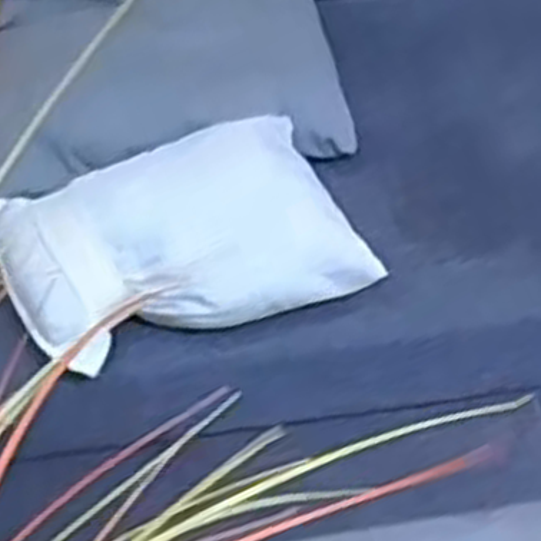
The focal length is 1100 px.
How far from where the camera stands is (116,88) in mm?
1038

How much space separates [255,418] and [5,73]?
38.8cm

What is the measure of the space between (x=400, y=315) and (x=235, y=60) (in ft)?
0.982

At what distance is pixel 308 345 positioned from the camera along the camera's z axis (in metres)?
0.906

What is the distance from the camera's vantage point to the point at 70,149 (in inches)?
40.59

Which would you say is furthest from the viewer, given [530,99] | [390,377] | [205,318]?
[530,99]

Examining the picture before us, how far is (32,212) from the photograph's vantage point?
2.982ft

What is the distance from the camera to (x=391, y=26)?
1.197m

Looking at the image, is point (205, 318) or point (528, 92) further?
point (528, 92)

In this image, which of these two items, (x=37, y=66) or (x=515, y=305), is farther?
(x=37, y=66)

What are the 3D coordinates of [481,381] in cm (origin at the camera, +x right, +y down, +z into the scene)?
(19.5, 10.2, 100.5)

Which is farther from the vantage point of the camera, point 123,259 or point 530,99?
point 530,99

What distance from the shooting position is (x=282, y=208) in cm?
89.6

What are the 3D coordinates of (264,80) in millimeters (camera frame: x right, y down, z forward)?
(-4, -172, 1043)

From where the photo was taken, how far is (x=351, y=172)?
1.018 metres

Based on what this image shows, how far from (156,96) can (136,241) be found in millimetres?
204

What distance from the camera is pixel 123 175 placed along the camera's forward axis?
941 mm

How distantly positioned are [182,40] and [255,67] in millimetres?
70

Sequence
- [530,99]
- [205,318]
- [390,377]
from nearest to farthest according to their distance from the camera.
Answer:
1. [205,318]
2. [390,377]
3. [530,99]

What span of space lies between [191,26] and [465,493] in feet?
1.744

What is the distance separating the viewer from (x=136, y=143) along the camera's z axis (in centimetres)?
104.1

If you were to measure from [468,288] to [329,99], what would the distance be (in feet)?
0.757

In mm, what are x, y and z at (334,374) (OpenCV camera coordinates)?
(56, 91, 970)
